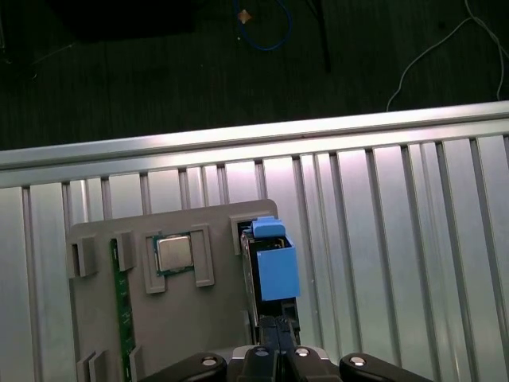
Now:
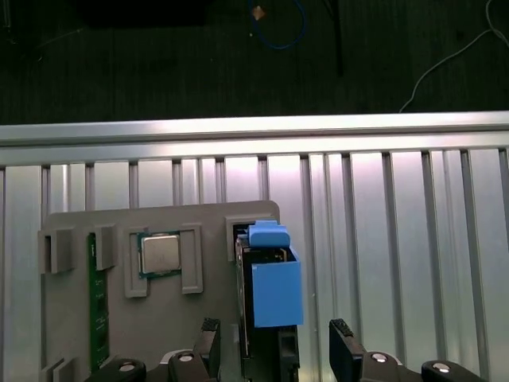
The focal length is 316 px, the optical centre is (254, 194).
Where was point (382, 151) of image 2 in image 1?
[366, 148]
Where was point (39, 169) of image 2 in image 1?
[59, 185]
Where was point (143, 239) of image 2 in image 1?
[158, 242]
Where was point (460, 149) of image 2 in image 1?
[435, 141]
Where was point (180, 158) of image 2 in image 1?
[185, 167]
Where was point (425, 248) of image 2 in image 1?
[410, 232]
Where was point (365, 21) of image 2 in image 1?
[349, 17]
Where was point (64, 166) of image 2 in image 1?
[82, 181]
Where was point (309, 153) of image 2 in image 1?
[300, 155]
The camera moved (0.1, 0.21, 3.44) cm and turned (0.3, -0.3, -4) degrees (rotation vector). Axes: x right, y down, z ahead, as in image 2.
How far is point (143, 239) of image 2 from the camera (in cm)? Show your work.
Match in image 1: (158, 242)
Lens distortion: small
Corrected for the turn = (158, 242) rotated by (-0.3, 0.3, 4) degrees = (157, 237)
Parallax in x = 157 - 143 = 14 px
Pixels from centre = 157 - 254 = -97 px
Depth = (focal length * move right - pixels from centre * move ahead) / parallax = (316 * 0.1 - (-97) * 3.44) / 14 = (31.6 - (-333.68)) / 14 = 365.28 / 14 = 26.1 cm
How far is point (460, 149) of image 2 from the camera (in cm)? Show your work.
Match in image 1: (435, 141)
Lens distortion: small
Corrected for the turn = (435, 141) rotated by (-0.3, 0.3, 4) degrees = (440, 155)
Parallax in x = 440 - 460 = -20 px
Pixels from centre = 440 - 254 = 186 px
Depth = (focal length * move right - pixels from centre * move ahead) / parallax = (316 * 0.1 - 186 * 3.44) / (-20) = (31.6 - 639.84) / (-20) = -608.24 / (-20) = 30.4 cm
